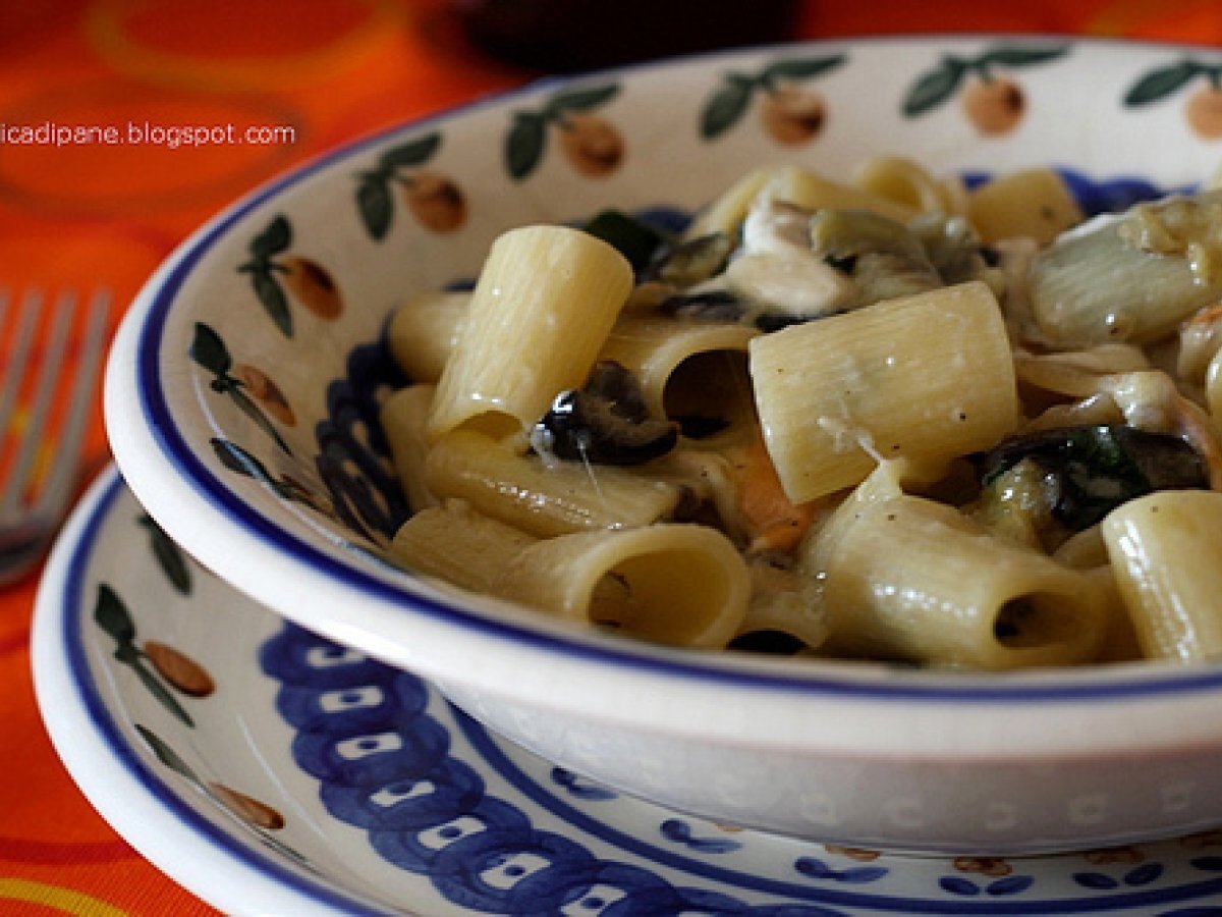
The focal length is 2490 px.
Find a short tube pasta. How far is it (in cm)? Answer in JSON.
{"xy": [948, 591], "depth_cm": 32.1}
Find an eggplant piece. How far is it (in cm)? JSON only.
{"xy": [1090, 469], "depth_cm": 34.3}
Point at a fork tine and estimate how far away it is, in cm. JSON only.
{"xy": [78, 408], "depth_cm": 45.7}
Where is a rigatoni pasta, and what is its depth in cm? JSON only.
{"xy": [533, 322], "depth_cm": 36.8}
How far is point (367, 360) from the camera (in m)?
0.406
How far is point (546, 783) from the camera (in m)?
0.349
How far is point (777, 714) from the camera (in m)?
0.282
